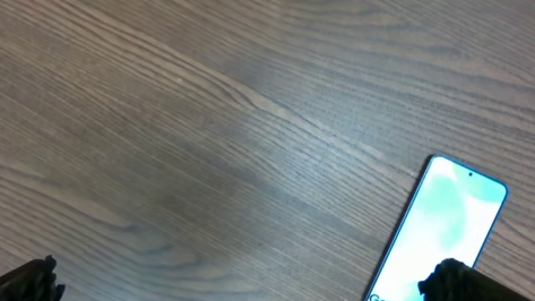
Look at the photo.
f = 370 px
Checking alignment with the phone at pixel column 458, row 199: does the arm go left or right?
Compared with the jaws, the phone at pixel column 458, row 199 is off to the right.
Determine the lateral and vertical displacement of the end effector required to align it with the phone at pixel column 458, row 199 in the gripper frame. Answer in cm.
To line the gripper up with the phone at pixel column 458, row 199 in its own frame, it should move 20.6 cm right and 11.2 cm down.
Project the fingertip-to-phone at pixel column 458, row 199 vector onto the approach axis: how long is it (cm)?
Counting only the direction the gripper points, the phone at pixel column 458, row 199 is ahead of the jaw tips by 20.8 cm.
